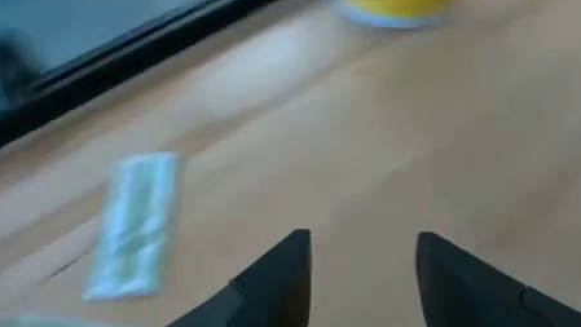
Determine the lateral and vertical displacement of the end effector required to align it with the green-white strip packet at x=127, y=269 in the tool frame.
12.5cm to the left and 7.0cm down

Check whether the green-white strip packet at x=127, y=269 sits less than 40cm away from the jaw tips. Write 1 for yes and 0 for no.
1

